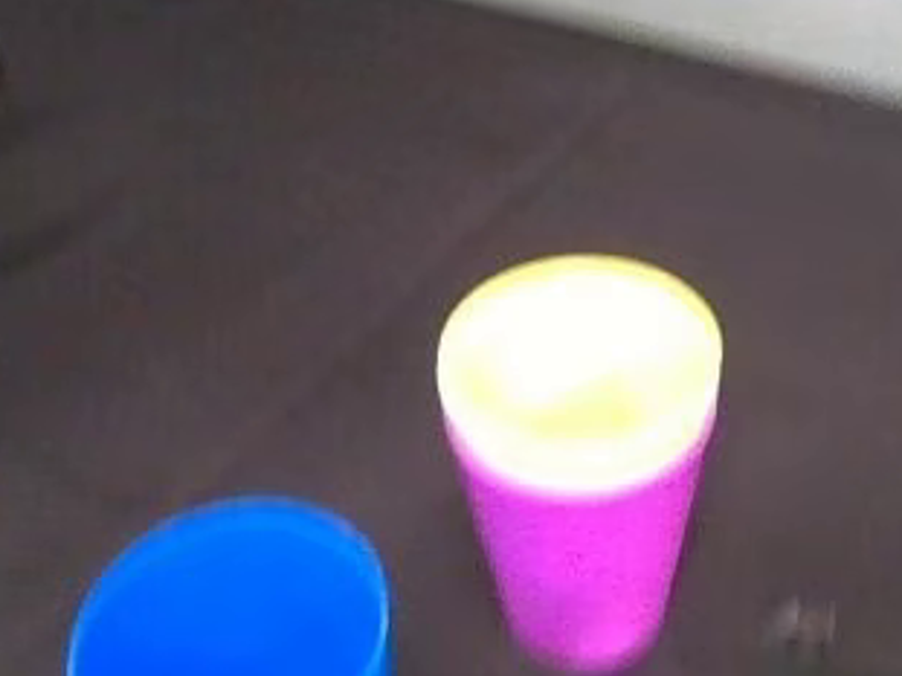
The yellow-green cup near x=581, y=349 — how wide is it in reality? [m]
0.058 meters
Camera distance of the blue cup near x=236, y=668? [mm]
273 millimeters
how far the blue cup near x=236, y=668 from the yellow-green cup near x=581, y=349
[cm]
11.2 centimeters
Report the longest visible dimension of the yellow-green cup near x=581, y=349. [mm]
101 millimeters
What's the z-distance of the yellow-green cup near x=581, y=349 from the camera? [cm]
26.4 centimeters
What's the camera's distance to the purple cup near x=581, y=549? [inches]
10.2 inches
